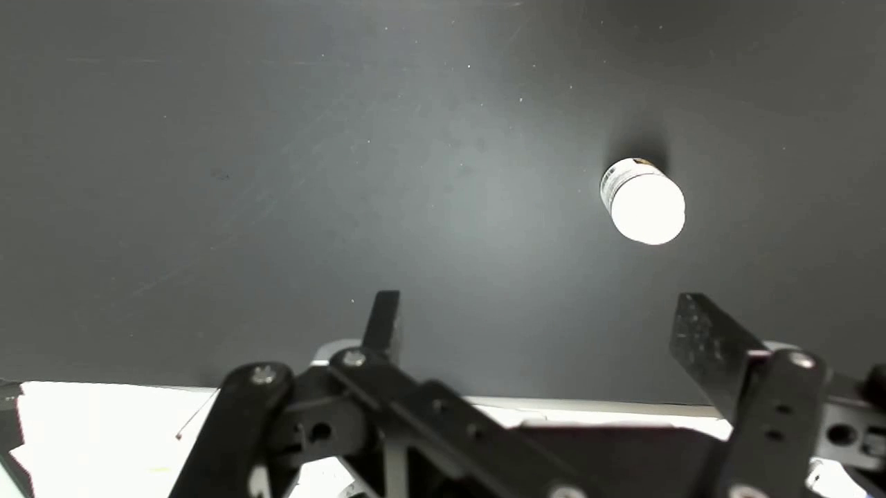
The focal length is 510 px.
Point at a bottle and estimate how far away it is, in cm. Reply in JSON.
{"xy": [644, 201], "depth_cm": 40.4}
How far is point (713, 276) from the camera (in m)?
0.519
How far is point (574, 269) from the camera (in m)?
0.533
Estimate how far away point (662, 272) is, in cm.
52.4
